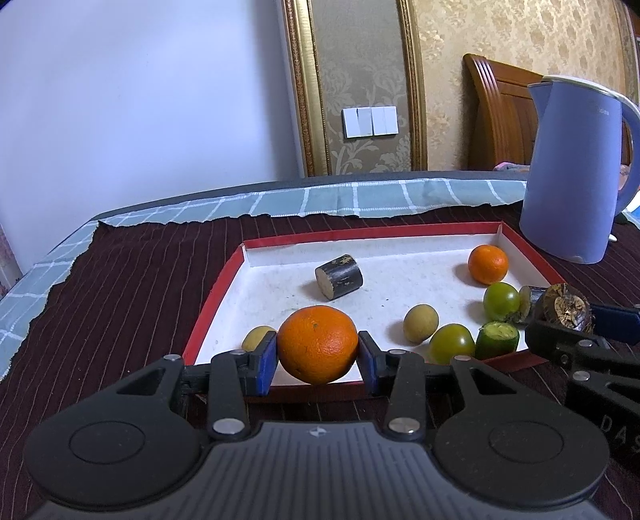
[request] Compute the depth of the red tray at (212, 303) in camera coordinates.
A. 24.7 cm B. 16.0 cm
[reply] A
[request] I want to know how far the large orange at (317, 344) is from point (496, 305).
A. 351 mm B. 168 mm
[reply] B
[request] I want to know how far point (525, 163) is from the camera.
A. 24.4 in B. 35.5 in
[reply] B
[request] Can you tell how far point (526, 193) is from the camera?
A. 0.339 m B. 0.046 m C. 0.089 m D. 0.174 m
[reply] A
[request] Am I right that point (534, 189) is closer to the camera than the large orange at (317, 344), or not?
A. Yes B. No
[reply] B
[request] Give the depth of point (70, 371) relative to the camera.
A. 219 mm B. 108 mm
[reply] A
